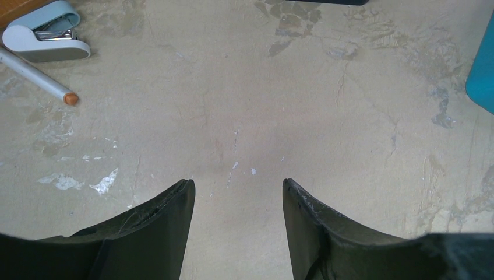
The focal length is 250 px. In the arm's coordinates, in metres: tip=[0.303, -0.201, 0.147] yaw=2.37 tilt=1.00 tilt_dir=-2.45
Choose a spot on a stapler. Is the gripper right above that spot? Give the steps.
Stapler: at (40, 35)
Where the gripper would land: (223, 183)
Error right in the picture: about -0.181 m
Error up in the picture: about 0.140 m
Picture right, in the arm's axes = (cos(yaw), sin(yaw)) = (cos(2.37), sin(2.37)) = (-0.717, 0.697)
Picture up, in the arm's axes = (-sin(yaw), cos(yaw)) = (-0.697, -0.717)
Move = error right * picture right + error up * picture up = -0.181 * (-0.717, 0.697) + 0.140 * (-0.697, -0.717) = (0.032, -0.227) m
Target = tip + move = (0.303, -0.201) + (0.032, -0.227) = (0.335, -0.428) m
Length of the move = sqrt(0.032^2 + (-0.227)^2) = 0.229 m
Lined up (within 0.02 m)? 0.229 >= 0.02, so no
